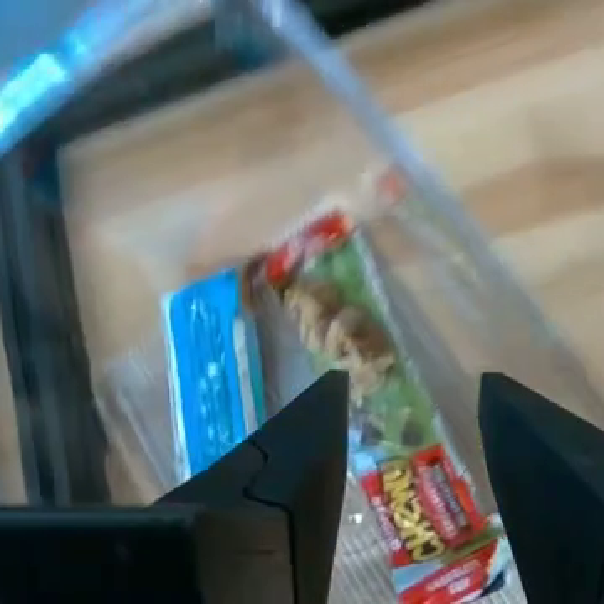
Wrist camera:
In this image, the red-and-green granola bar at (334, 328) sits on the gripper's left.
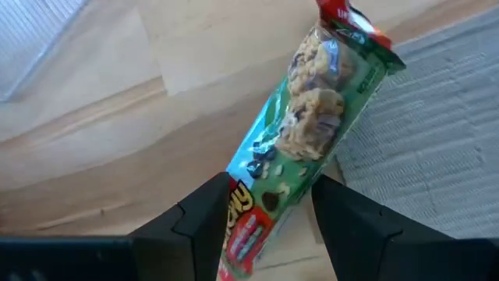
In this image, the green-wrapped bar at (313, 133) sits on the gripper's right.
